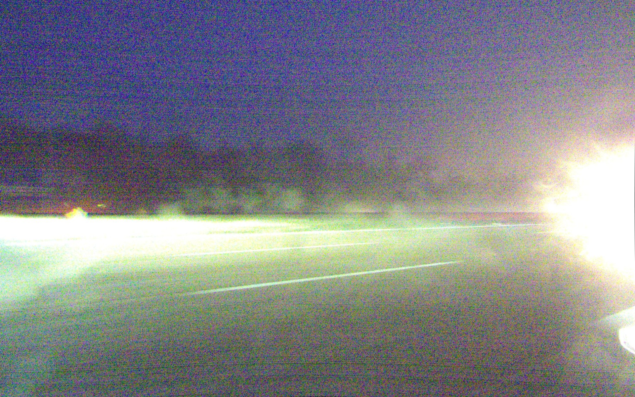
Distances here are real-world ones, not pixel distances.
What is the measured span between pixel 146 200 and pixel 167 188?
2.52 meters

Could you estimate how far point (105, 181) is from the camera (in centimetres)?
2217

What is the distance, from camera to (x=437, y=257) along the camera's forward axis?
861 cm

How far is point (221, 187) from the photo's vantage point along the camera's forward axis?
4143cm

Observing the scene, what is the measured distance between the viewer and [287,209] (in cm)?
1851

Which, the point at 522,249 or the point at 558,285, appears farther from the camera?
the point at 522,249

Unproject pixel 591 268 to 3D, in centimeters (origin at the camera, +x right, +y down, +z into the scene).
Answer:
(624, 150, 749)

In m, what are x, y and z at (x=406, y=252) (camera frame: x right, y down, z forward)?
(2.51, 1.43, 9.44)

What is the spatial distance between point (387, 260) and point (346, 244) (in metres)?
3.01

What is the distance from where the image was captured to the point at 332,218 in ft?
55.2

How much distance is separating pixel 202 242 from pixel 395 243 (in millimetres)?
6386

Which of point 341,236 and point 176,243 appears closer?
point 176,243

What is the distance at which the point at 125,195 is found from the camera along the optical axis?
35622 mm

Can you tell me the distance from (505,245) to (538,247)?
3.06ft

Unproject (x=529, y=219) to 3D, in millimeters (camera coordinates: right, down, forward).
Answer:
(16847, 1464, 26144)

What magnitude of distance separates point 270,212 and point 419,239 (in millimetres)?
6718

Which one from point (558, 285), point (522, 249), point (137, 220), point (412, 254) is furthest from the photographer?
point (137, 220)

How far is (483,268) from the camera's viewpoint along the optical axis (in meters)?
7.31

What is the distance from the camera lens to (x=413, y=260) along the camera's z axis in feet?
26.6

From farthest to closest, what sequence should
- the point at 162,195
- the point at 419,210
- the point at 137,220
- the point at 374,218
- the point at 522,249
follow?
the point at 162,195 → the point at 419,210 → the point at 374,218 → the point at 137,220 → the point at 522,249

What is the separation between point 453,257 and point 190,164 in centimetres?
3723

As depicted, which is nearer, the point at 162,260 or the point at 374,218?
the point at 162,260

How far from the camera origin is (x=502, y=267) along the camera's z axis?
295 inches
